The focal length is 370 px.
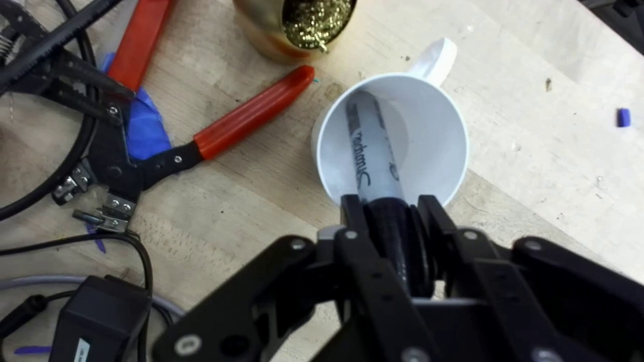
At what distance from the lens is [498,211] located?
10.71 inches

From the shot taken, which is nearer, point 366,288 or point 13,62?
point 366,288

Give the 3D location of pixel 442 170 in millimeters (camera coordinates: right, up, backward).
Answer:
(61, 6, -191)

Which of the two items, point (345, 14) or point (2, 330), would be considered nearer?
point (345, 14)

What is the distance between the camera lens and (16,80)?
0.19 metres

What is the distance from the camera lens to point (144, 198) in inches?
9.43

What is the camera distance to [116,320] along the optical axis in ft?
0.67

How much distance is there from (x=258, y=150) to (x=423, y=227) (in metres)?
0.13

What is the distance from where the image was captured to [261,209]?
0.822 ft

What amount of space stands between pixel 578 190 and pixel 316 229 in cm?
19.9

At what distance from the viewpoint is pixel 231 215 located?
0.25 m

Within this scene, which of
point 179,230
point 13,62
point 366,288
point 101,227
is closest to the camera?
point 366,288

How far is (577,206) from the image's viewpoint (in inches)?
10.99

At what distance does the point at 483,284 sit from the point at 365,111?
0.13 m

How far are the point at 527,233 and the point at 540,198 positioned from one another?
0.03 meters

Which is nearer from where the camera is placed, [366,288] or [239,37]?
[366,288]

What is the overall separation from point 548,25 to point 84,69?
0.29 meters

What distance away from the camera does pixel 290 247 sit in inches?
4.59

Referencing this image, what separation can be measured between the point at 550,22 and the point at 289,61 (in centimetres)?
18.2

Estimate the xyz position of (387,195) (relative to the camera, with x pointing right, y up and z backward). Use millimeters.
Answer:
(28, -6, -163)

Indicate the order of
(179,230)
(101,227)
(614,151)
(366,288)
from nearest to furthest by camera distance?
(366,288)
(101,227)
(179,230)
(614,151)

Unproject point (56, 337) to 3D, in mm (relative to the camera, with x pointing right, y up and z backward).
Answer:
(-147, -86, -203)

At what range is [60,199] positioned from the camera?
222 mm
